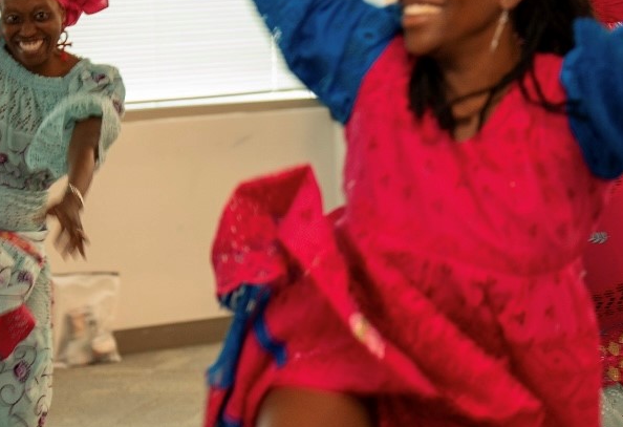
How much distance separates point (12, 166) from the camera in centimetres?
372

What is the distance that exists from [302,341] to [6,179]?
6.41ft

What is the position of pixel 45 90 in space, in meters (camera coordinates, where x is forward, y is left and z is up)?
(3.74, 0.68, 0.31)

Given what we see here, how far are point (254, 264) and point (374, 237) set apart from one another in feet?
0.55

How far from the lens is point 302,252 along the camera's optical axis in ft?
6.48

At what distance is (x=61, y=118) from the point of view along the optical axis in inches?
142

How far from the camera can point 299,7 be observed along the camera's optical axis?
6.97 feet

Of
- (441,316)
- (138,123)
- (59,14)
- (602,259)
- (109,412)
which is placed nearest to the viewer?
(441,316)

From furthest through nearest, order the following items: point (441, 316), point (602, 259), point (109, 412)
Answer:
1. point (109, 412)
2. point (602, 259)
3. point (441, 316)

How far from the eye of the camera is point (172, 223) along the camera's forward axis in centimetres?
660

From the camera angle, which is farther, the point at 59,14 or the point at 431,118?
the point at 59,14

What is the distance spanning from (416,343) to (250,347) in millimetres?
229

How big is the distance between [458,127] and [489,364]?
0.33m

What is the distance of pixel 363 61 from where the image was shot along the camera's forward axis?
2104mm

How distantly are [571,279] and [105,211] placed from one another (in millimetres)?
4609

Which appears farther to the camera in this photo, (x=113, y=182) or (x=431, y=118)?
(x=113, y=182)

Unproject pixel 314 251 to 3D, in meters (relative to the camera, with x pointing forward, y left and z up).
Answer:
(1.97, 0.00, -0.05)

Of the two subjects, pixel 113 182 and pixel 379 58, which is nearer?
pixel 379 58

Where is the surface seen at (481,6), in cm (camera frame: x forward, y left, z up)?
(204, -24, 29)

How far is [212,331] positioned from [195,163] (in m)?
0.78

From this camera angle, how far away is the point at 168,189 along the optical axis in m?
6.58

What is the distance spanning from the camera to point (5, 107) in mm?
3721

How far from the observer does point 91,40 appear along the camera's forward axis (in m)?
6.62
